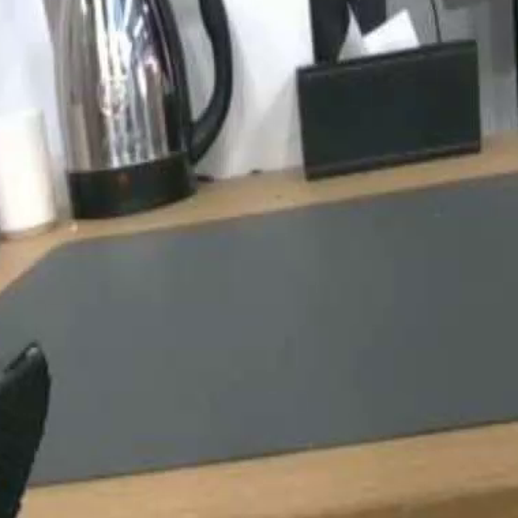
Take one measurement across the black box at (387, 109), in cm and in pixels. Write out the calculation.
Physical span: about 20.0 cm
Opposite edges: (299, 125), (478, 94)
Span in pixels = sqrt((478 - 299)^2 + (125 - 94)^2) = 182 px
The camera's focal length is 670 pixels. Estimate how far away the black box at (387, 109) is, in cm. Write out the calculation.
Distance = focal length * physical span / span in pixels = 670 * 20.0 / 182 = 73.6 cm
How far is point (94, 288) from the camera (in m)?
0.479
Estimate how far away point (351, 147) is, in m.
0.742
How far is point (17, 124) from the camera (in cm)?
69.7
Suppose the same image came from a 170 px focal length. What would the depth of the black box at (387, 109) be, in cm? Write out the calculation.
Distance = focal length * physical span / span in pixels = 170 * 20.0 / 182 = 18.7 cm
